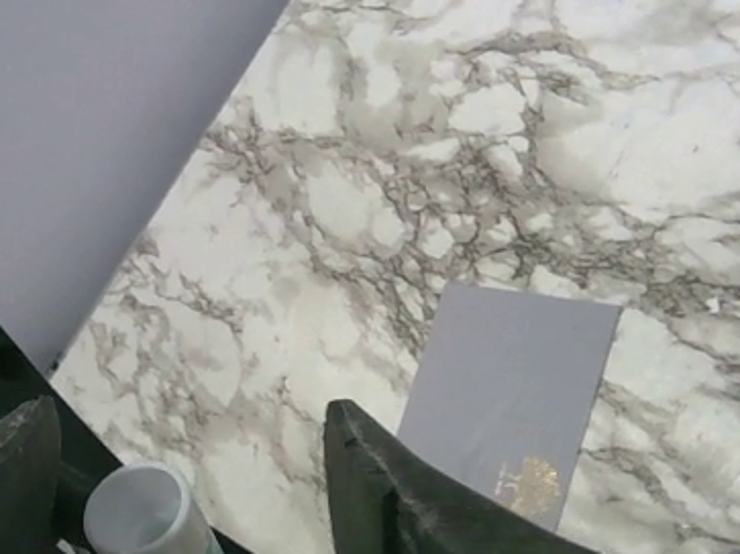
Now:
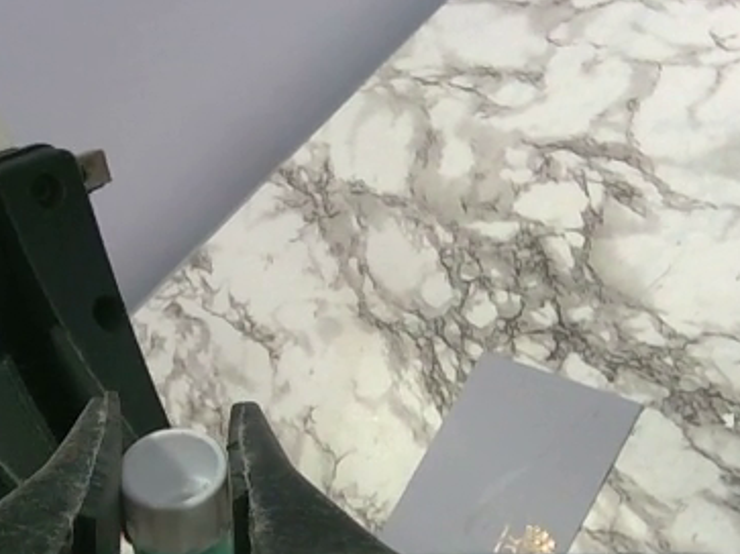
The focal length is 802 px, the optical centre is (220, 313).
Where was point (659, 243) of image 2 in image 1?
[606, 130]
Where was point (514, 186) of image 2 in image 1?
[446, 100]
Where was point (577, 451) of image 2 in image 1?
[562, 369]
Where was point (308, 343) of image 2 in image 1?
[268, 310]
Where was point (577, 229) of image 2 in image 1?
[519, 132]
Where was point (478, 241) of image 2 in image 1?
[420, 167]
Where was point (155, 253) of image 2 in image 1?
[98, 248]
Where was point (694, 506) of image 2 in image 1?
[693, 404]
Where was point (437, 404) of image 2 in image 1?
[409, 347]
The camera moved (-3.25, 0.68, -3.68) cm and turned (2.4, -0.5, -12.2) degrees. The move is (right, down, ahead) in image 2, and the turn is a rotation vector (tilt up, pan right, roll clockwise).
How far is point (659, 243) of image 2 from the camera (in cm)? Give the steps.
Match in image 1: (606, 130)
Lens distortion: small
Corrected for the turn = (606, 130) rotated by (-2.4, 0.5, 12.2) degrees = (638, 250)
Parallax in x = 638 - 659 = -21 px
Pixels from centre = 638 - 220 = 418 px
Depth = (focal length · move right - pixels from centre · move ahead) / parallax = (802 · (-3.25) - 418 · (-3.68)) / (-21) = (-2606.5 - (-1538.24)) / (-21) = -1068.26 / (-21) = 50.9 cm
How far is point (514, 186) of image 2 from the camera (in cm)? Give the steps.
Match in image 1: (446, 100)
Lens distortion: small
Corrected for the turn = (446, 100) rotated by (-2.4, 0.5, 12.2) degrees = (488, 188)
Parallax in x = 488 - 514 = -26 px
Pixels from centre = 488 - 220 = 268 px
Depth = (focal length · move right - pixels from centre · move ahead) / parallax = (802 · (-3.25) - 268 · (-3.68)) / (-26) = (-2606.5 - (-986.24)) / (-26) = -1620.26 / (-26) = 62.3 cm
